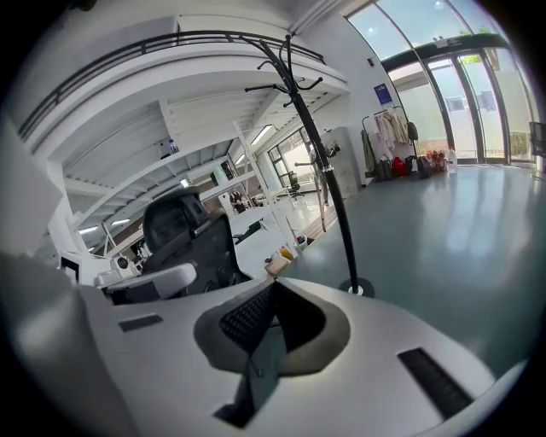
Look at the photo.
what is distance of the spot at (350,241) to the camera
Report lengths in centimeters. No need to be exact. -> I'd estimate 69cm.
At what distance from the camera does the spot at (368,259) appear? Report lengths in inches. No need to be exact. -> Close to 42in.
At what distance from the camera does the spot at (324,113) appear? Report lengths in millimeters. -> 3162mm.
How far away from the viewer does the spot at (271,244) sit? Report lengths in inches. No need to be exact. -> 62in or so.
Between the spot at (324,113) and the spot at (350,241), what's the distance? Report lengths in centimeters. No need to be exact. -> Straight line: 424cm.
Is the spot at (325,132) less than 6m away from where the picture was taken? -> Yes.
